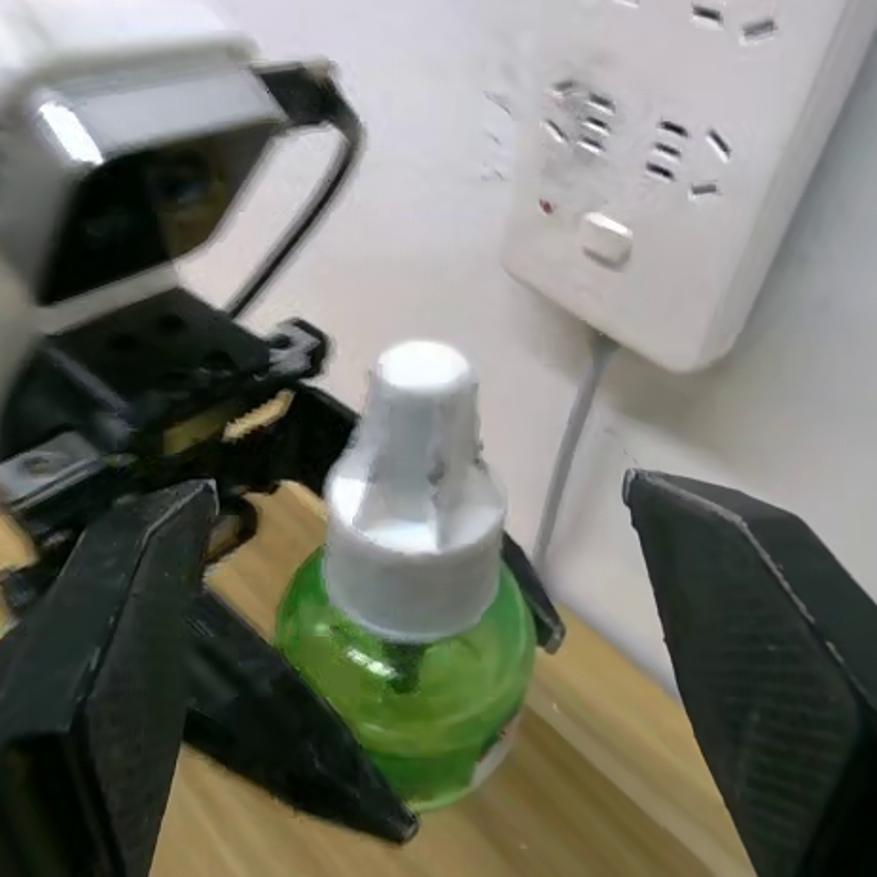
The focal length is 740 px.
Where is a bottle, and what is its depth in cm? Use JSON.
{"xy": [404, 622], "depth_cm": 10.9}
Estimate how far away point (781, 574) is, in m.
0.070
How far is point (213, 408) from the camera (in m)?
0.147
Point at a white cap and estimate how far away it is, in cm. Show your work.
Position in the image: (417, 508)
Edge pixels: (324, 491), (499, 491)
Size in pixels = 499 - 324 = 175 px
Actual size ≈ 2.5 cm
Distance = focal length · actual size / size in pixels = 740 · 2.5 / 175 = 10.6 cm
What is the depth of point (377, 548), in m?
0.104
